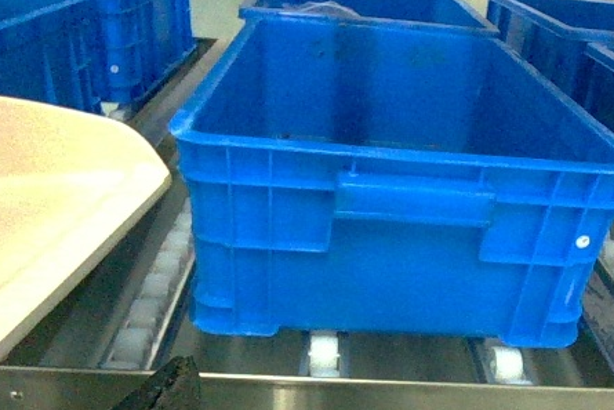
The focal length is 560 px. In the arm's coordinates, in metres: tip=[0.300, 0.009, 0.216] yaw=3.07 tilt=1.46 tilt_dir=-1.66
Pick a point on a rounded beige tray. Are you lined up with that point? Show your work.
Rounded beige tray: pixel (32, 187)
Going straight down, the gripper lands: below the picture
Error right in the picture ≈ -0.185 m
Error up in the picture ≈ 0.189 m
Picture right, in the arm's axes = (cos(yaw), sin(yaw)) = (cos(3.07), sin(3.07)) = (-0.997, 0.072)
Picture up, in the arm's axes = (-sin(yaw), cos(yaw)) = (-0.072, -0.997)
Move = error right × picture right + error up × picture up = -0.185 × (-0.997, 0.072) + 0.189 × (-0.072, -0.997) = (0.171, -0.202) m
Goal = tip + move = (0.300, 0.009) + (0.171, -0.202) = (0.471, -0.193) m
Distance to move = √(0.171² + (-0.202)²) = 0.265 m
Lined up (within 0.02 m)? 0.265 ≥ 0.02, so no
